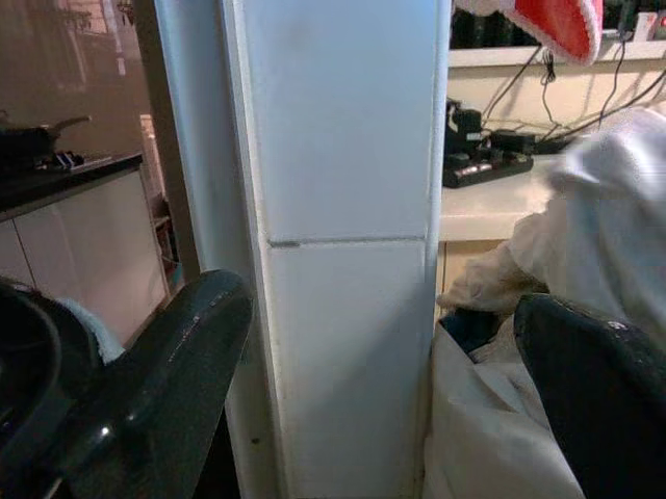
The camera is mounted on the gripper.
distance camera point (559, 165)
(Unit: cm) 28.3 cm
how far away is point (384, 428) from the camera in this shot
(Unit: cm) 40.0 cm
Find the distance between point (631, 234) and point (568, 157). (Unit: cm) 6.8 cm
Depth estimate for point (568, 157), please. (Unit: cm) 28.2 cm
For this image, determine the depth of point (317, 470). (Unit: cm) 42.6 cm
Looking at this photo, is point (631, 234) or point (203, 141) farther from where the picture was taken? point (203, 141)
